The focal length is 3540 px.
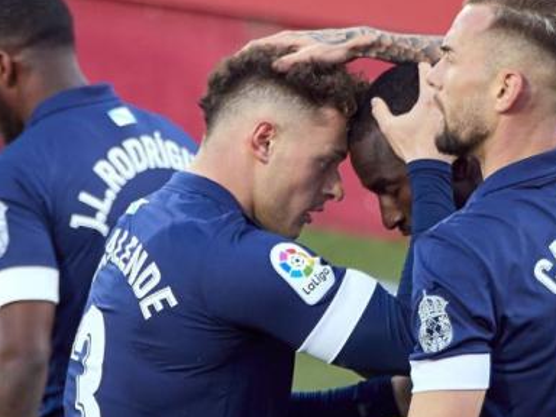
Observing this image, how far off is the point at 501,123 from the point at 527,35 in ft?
0.70

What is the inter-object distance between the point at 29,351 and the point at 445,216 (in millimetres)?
3206

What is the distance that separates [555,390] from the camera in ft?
25.3

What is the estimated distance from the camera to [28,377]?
36.1 feet

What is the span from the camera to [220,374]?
8.21 m

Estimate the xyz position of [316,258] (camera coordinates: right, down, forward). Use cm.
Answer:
(9, 12, 819)

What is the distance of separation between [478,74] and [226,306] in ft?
2.57

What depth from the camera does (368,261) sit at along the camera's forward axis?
1138 inches

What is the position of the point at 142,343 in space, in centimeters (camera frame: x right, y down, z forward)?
(-32, 32, 827)

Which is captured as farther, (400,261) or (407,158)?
(400,261)

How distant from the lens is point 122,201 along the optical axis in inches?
456

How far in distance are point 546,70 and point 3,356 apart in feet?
11.9

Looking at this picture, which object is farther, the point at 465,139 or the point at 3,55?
the point at 3,55

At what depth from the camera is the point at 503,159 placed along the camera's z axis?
25.9ft

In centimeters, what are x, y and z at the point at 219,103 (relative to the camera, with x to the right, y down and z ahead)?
(-15, -26, 884)

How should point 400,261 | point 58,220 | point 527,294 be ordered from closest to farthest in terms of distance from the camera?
point 527,294, point 58,220, point 400,261

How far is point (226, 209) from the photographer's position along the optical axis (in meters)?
8.43

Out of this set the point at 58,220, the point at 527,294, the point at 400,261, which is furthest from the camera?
the point at 400,261

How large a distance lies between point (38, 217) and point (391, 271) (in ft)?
55.3

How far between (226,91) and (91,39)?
24329 millimetres

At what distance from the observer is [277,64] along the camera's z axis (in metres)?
8.68

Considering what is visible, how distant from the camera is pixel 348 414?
9.35 metres

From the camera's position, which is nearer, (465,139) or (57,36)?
(465,139)
